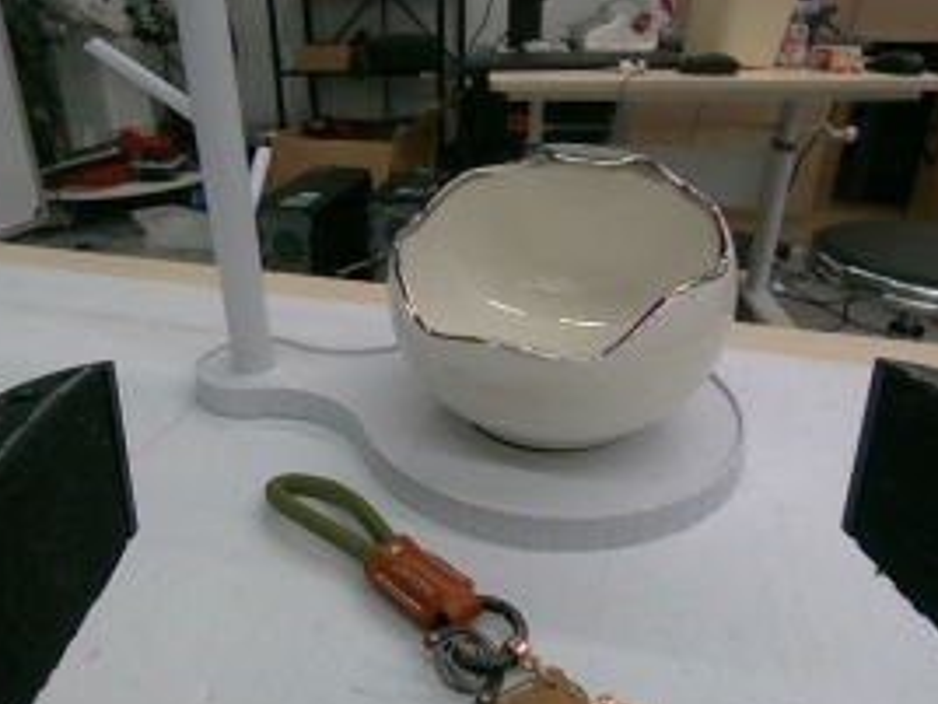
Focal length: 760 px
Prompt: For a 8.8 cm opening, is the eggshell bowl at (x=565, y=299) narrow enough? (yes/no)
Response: No

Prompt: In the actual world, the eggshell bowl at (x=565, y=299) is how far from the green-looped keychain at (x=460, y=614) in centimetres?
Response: Somewhere around 16.8 cm.

